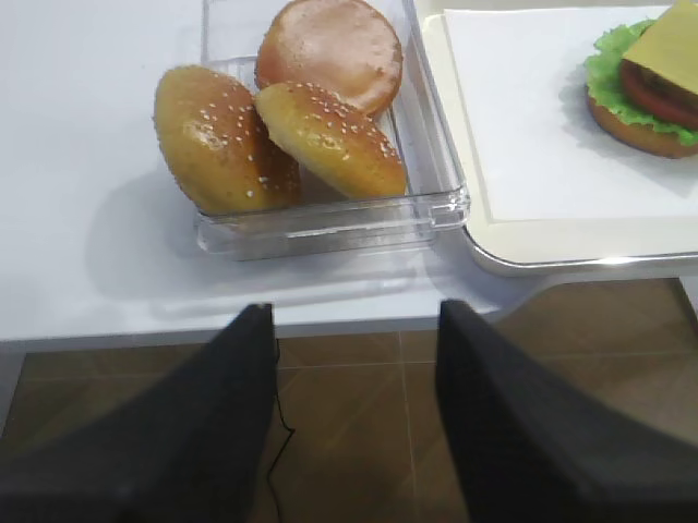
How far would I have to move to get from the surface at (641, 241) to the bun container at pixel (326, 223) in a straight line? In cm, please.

18 centimeters

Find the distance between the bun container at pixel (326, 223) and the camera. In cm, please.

25 centimeters

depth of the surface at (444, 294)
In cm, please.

28 centimeters

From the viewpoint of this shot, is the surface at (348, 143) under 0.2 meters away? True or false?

false

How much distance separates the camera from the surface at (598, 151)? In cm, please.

34 centimeters

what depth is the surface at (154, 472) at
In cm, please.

6 centimeters

